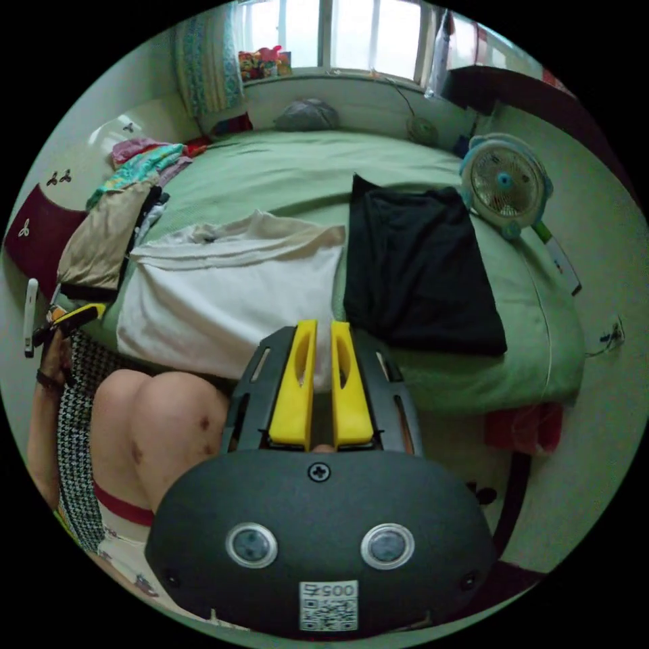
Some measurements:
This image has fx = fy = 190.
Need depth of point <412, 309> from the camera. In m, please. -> Close to 0.254 m.
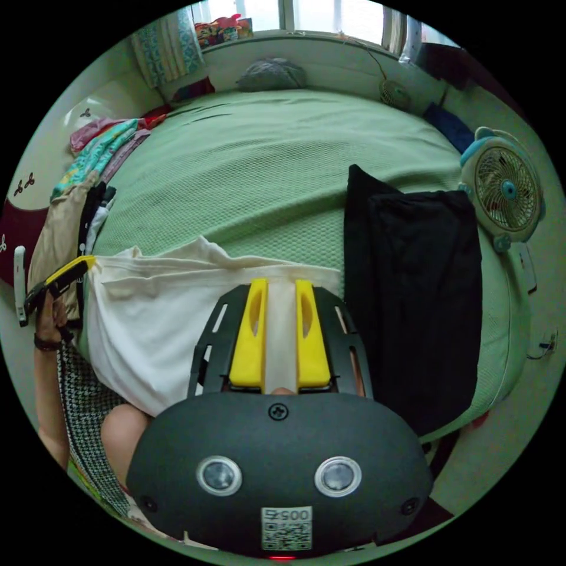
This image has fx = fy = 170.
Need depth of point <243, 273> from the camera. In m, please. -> Close to 0.205 m.
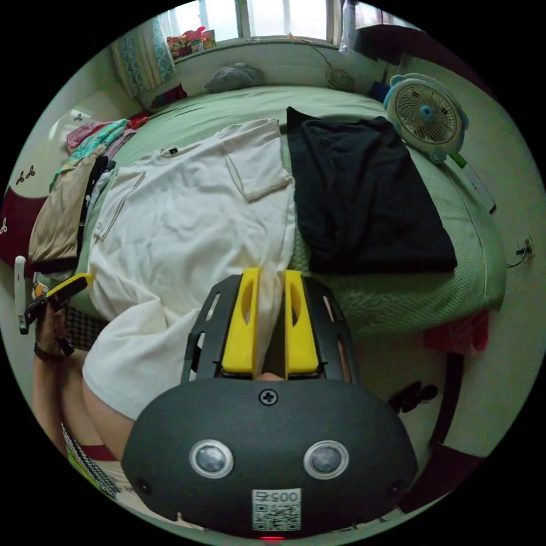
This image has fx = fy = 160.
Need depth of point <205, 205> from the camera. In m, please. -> Close to 0.225 m.
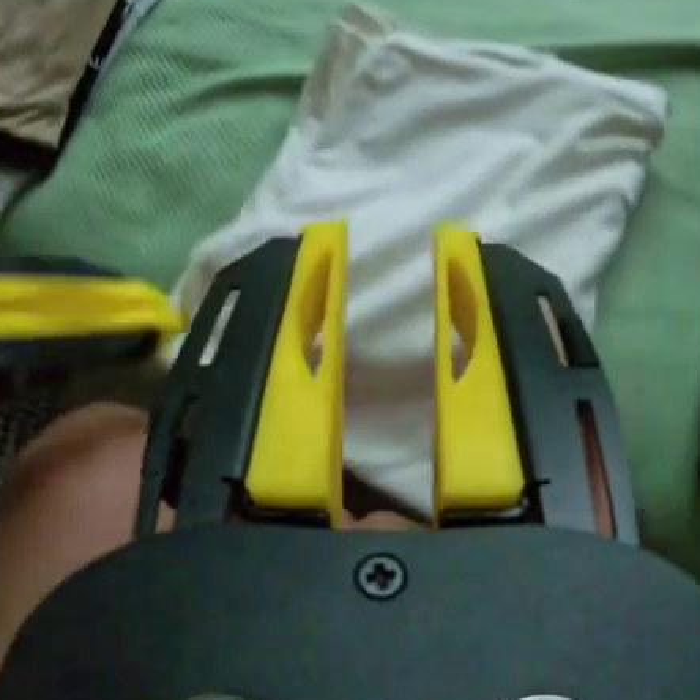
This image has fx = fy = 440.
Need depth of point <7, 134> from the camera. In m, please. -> Close to 0.326 m.
